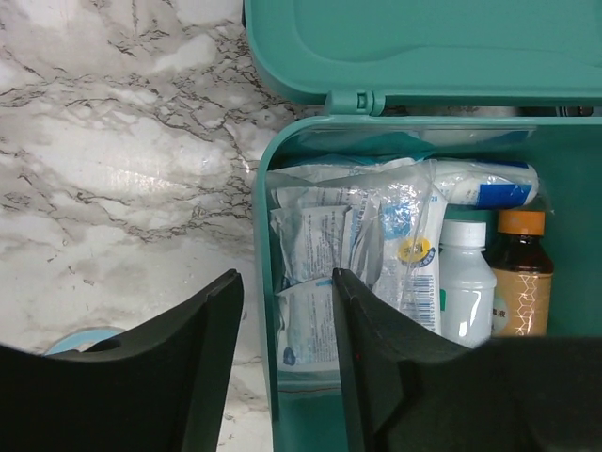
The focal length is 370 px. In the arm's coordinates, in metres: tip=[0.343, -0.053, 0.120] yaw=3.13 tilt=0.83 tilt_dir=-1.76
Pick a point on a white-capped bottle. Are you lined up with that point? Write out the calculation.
White-capped bottle: at (467, 278)
Going straight down, the gripper lands at: (277, 265)
Error right in the image ≈ 0.125 m
Error up in the image ≈ -0.018 m
Image right, in the arm's axes = (cos(yaw), sin(yaw)) = (cos(3.13), sin(3.13)) = (-1.000, 0.012)
Image up, in the arm's axes = (-sin(yaw), cos(yaw)) = (-0.012, -1.000)
Move = error right × image right + error up × image up = 0.125 × (-1.000, 0.012) + (-0.018) × (-0.012, -1.000) = (-0.125, 0.019) m
Target = tip + move = (0.343, -0.053) + (-0.125, 0.019) = (0.218, -0.034) m
Distance to move = √((-0.125)² + 0.019²) = 0.126 m
Lined up (within 0.02 m)? 0.126 ≥ 0.02, so no
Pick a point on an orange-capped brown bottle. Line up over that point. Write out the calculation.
Orange-capped brown bottle: at (521, 266)
Going straight down, the gripper lands at: (277, 265)
Error right in the image ≈ 0.167 m
Error up in the image ≈ -0.012 m
Image right, in the arm's axes = (cos(yaw), sin(yaw)) = (cos(3.13), sin(3.13)) = (-1.000, 0.012)
Image up, in the arm's axes = (-sin(yaw), cos(yaw)) = (-0.012, -1.000)
Move = error right × image right + error up × image up = 0.167 × (-1.000, 0.012) + (-0.012) × (-0.012, -1.000) = (-0.167, 0.014) m
Target = tip + move = (0.343, -0.053) + (-0.167, 0.014) = (0.176, -0.039) m
Distance to move = √((-0.167)² + 0.014²) = 0.168 m
Already lined up (within 0.02 m)? 0.168 ≥ 0.02, so no
